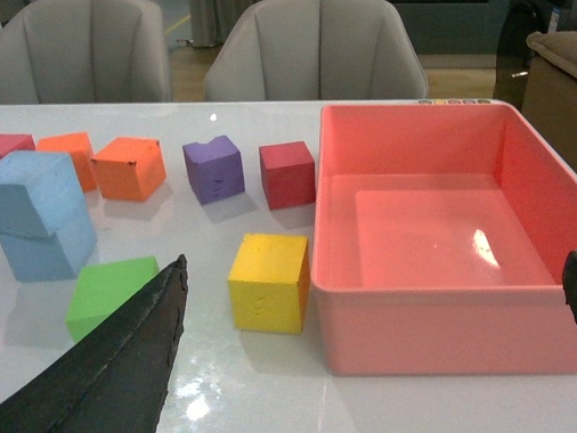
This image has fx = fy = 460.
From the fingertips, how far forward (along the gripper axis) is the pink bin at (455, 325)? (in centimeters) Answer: 14.8
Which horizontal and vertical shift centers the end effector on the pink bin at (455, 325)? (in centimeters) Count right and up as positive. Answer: 8.9, -19.3
